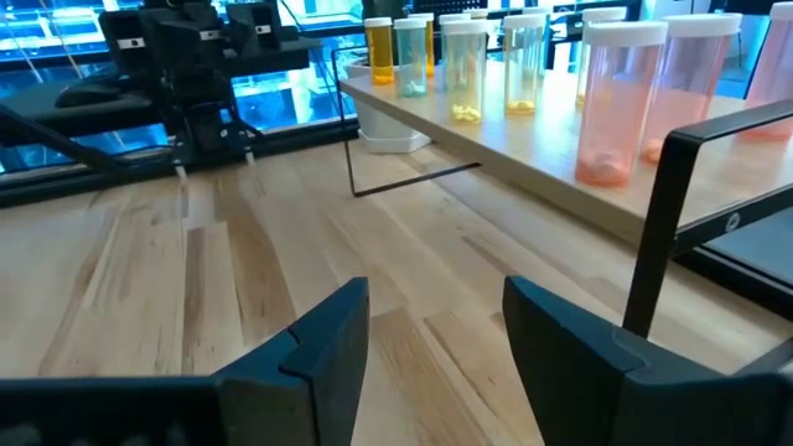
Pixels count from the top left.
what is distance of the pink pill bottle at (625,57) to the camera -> 6.0in
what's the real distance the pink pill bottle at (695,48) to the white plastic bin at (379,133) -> 20.2in
